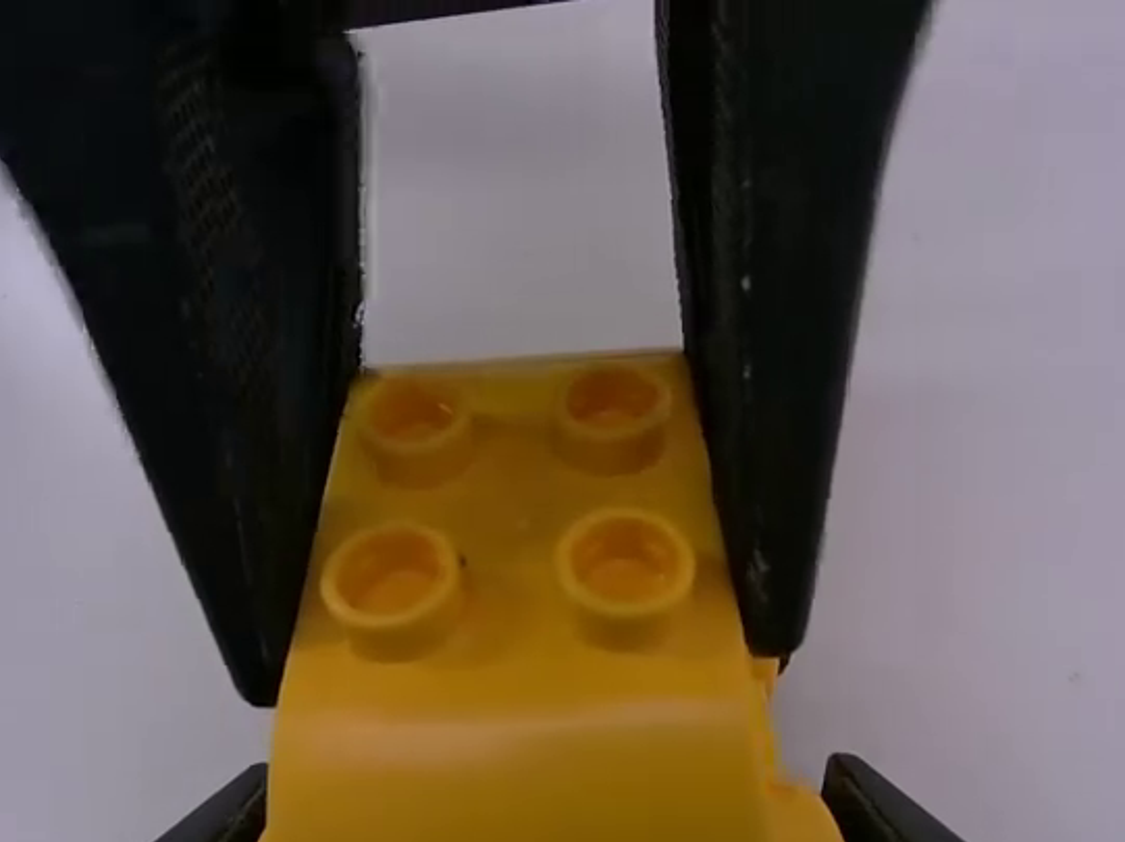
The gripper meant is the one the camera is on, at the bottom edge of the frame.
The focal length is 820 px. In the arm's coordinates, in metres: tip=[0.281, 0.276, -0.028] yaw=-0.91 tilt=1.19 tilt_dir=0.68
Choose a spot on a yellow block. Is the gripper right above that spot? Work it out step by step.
Yellow block: pixel (518, 832)
Spot straight below the gripper: (557, 807)
Error right in the picture ≈ -0.001 m
Error up in the picture ≈ -0.016 m
Picture right, in the arm's axes = (cos(yaw), sin(yaw)) = (cos(-0.91), sin(-0.91)) = (0.614, -0.790)
Picture up, in the arm's axes = (-sin(yaw), cos(yaw)) = (0.790, 0.614)
Move = error right × picture right + error up × picture up = -0.001 × (0.614, -0.790) + (-0.016) × (0.790, 0.614) = (-0.013, -0.009) m
New position = tip + move = (0.281, 0.276) + (-0.013, -0.009) = (0.268, 0.267) m
Distance to move = √((-0.013)² + (-0.009)²) = 0.016 m
Lined up (within 0.02 m)? 0.016 < 0.02, so yes
